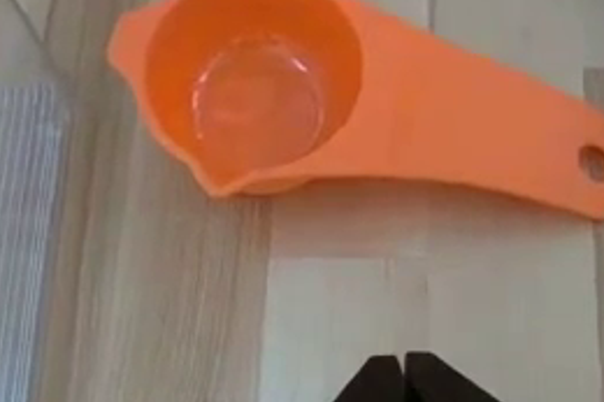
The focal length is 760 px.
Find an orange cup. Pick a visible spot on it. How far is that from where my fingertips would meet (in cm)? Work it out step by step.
Where the fingertips would meet: at (400, 389), depth ≈ 11.0 cm
Orange cup: at (300, 89), depth ≈ 21.3 cm
Ahead = object depth − fingertip depth = 21.3 − 11.0 = 10.3 cm
Right of the fingertips ≈ -1.8 cm
Down from the fingertips ≈ -6.6 cm
Straight-line distance = √(ahead² + right² + down²) = √(10.3² + (-1.8)² + (-6.6)²) = 12.4 cm
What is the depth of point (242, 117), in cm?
21.2
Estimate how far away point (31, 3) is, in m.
0.240
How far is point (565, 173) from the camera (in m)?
0.190
